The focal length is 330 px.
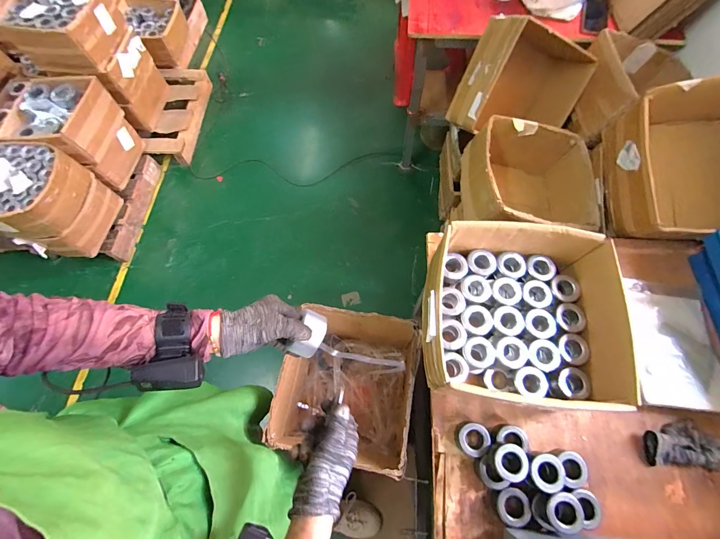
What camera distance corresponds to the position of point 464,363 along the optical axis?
25.16 inches

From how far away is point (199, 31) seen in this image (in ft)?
6.742

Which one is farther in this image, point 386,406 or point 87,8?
point 87,8

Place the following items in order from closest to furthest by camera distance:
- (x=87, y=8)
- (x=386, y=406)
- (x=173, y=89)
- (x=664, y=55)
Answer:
(x=386, y=406), (x=664, y=55), (x=87, y=8), (x=173, y=89)

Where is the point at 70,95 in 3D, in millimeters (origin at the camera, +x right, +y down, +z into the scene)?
(-1182, -713, 1340)

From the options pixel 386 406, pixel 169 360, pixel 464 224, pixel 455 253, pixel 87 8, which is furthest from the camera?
pixel 87 8

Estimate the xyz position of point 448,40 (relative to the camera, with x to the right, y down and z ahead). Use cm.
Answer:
(29.9, -77.0, 110.4)

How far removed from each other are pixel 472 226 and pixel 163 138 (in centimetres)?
169.7

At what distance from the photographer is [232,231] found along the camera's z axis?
1572 mm

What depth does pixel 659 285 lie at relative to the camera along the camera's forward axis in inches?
29.98

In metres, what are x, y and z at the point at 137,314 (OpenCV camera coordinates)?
(-0.256, 0.052, 0.378)

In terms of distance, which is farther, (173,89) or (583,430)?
(173,89)

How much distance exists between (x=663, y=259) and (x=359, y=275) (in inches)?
39.49

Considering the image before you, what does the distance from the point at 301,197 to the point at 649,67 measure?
140.5 centimetres

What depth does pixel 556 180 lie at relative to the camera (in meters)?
1.013

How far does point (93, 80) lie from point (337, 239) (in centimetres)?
121.2

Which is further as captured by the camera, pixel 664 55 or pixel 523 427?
pixel 664 55

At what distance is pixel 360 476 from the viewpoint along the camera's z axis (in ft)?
3.797

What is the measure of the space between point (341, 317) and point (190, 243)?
3.654 ft

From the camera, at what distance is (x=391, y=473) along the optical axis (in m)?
0.642

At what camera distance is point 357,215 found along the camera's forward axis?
157.5 cm

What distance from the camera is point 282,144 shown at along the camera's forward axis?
6.788 feet

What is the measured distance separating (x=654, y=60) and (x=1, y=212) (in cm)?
226.1
